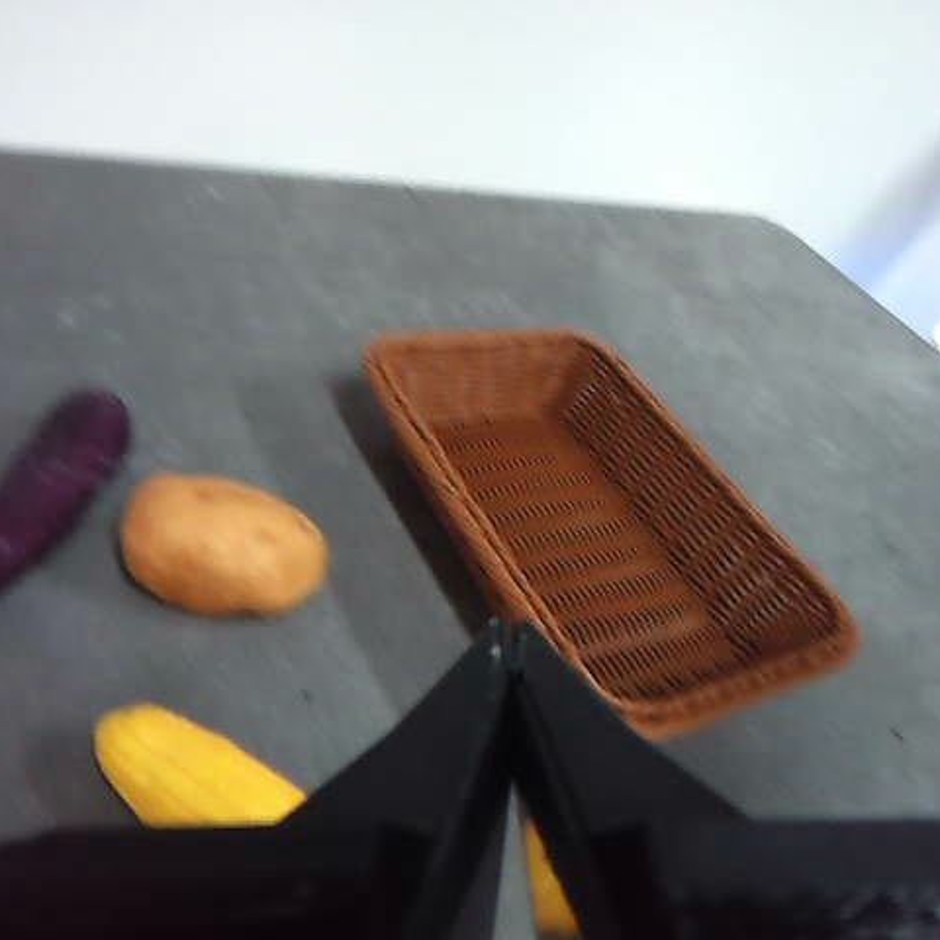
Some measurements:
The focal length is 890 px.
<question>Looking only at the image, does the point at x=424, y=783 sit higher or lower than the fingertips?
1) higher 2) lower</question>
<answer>2) lower</answer>
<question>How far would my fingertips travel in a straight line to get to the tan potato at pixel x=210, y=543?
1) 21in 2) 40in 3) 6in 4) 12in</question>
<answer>4) 12in</answer>
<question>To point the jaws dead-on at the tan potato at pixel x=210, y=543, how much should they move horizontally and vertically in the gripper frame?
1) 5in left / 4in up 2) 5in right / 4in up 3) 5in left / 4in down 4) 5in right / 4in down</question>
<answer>3) 5in left / 4in down</answer>
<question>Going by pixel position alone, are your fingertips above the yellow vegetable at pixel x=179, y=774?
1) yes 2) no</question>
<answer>1) yes</answer>
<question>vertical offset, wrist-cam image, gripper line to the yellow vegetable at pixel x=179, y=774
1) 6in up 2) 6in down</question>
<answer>2) 6in down</answer>
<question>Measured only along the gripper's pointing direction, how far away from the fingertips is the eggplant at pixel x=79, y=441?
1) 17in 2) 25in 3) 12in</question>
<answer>3) 12in</answer>
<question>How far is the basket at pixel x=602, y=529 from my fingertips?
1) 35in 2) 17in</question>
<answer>2) 17in</answer>
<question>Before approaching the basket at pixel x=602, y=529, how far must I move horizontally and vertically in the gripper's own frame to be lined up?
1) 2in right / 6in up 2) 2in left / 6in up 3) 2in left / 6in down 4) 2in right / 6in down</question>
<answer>4) 2in right / 6in down</answer>
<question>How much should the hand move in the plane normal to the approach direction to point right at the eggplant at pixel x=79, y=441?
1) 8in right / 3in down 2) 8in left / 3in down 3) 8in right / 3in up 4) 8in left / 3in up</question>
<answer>2) 8in left / 3in down</answer>
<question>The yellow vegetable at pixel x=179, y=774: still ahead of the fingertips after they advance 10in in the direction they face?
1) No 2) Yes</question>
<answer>1) No</answer>
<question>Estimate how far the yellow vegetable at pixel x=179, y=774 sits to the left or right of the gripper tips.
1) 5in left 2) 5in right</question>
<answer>1) 5in left</answer>
